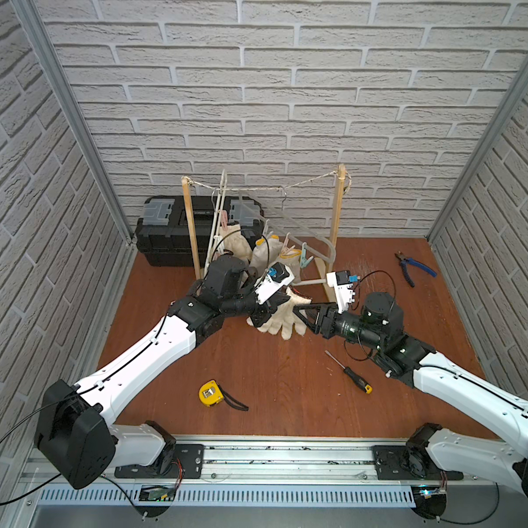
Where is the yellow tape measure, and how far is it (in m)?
(210, 392), 0.833 m
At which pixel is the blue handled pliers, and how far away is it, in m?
(405, 261), 1.147 m
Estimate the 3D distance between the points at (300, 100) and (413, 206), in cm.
57.8
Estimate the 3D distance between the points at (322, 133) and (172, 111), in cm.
43.9
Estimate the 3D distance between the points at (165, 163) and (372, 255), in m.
0.794
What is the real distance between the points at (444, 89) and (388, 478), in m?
0.990
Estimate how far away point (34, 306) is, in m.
0.765
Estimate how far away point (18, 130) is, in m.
0.705
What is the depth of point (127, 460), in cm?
55.9
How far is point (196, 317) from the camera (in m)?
0.550
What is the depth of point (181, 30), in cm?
75.2
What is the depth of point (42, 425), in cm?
42.6
